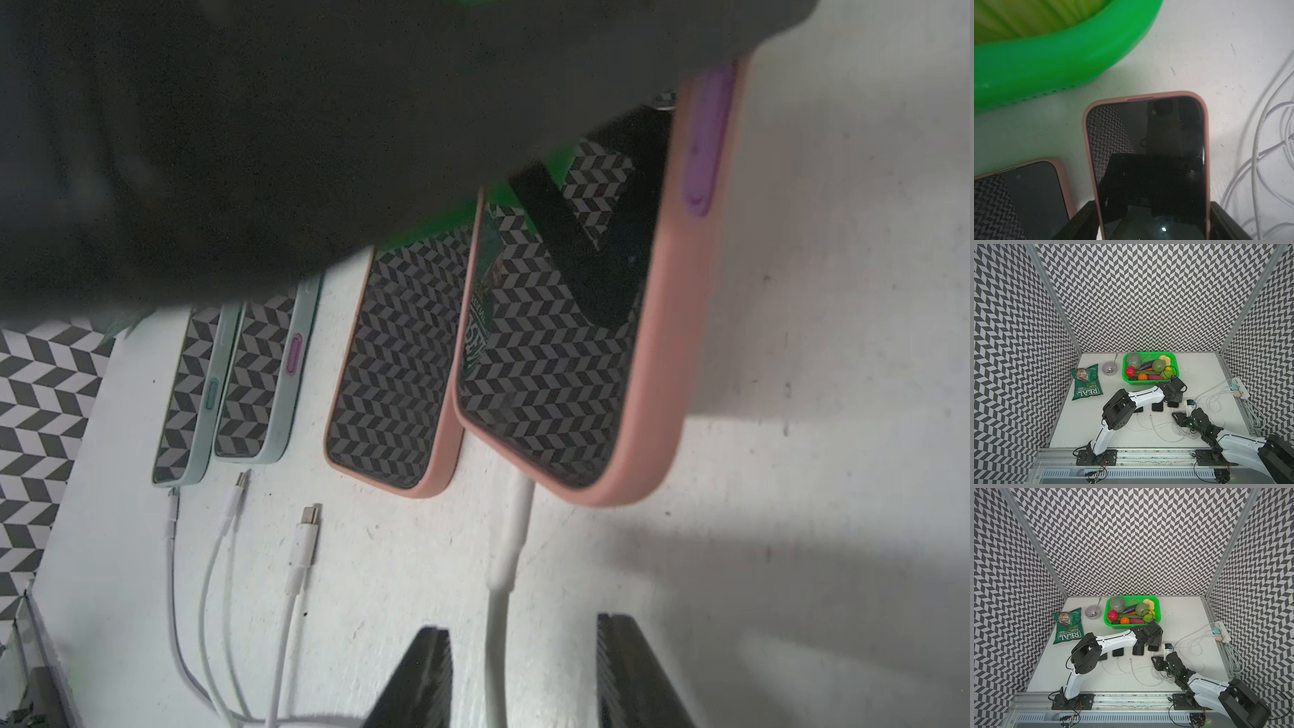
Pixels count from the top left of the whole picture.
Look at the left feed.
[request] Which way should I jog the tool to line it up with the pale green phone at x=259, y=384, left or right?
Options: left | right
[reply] left
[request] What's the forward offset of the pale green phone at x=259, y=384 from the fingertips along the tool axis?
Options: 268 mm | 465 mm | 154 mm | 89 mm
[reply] 154 mm
